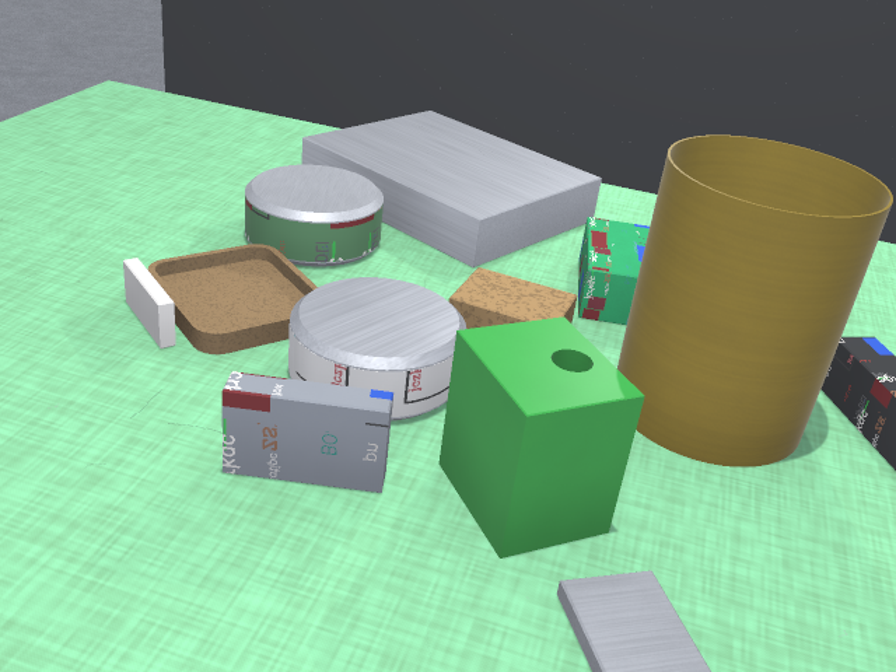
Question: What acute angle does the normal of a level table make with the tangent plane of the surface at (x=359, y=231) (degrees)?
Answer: 0°

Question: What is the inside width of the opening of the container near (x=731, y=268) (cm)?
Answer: 9.4 centimeters

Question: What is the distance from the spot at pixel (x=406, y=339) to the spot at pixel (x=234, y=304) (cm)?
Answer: 12.2 centimeters

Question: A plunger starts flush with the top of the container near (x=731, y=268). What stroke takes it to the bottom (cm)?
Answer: 11.9 centimeters

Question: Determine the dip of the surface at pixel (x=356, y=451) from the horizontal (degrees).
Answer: 90°

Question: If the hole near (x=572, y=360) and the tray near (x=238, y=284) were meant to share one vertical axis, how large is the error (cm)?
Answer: 20.9 centimeters

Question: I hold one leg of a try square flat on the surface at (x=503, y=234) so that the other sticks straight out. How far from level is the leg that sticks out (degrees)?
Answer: 0°

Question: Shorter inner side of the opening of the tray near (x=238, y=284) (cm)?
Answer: 6.9 centimeters

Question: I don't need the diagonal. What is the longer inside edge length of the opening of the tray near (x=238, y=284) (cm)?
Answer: 8.0 centimeters

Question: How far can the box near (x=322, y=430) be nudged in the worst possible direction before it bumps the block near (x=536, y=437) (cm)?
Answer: 2.4 centimeters

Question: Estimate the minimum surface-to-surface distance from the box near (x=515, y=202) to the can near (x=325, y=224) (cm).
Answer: 1.3 centimeters

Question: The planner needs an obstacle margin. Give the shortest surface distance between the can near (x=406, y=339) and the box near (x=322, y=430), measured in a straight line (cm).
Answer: 3.1 centimeters

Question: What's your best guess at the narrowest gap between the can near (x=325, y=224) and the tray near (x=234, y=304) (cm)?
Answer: 0.4 centimeters

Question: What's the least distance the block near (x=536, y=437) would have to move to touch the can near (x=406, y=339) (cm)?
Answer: 3.1 centimeters

